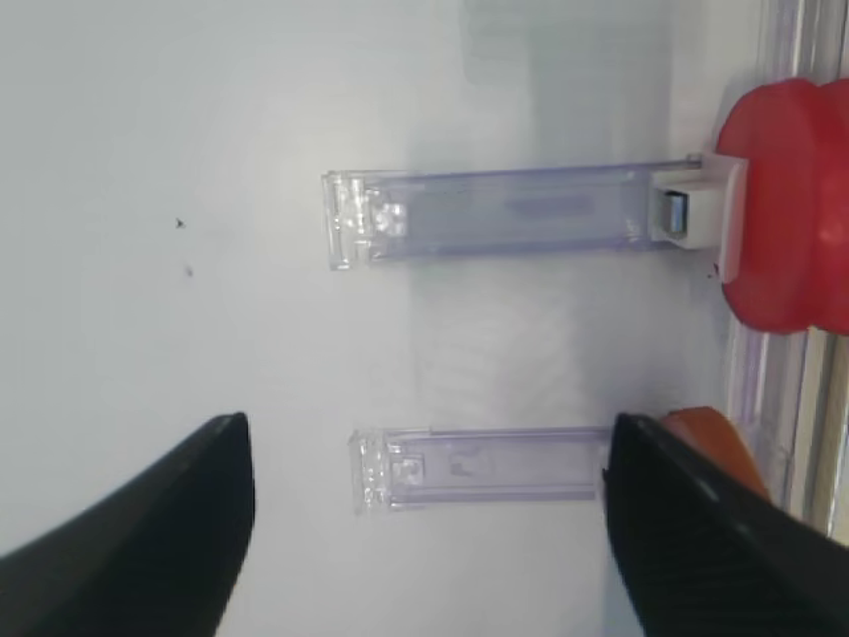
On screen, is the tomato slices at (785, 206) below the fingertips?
no
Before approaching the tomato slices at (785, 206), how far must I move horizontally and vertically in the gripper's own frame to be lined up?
104 millimetres to the right; 23 millimetres up
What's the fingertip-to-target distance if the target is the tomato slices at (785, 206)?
134 millimetres
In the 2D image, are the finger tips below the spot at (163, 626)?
no
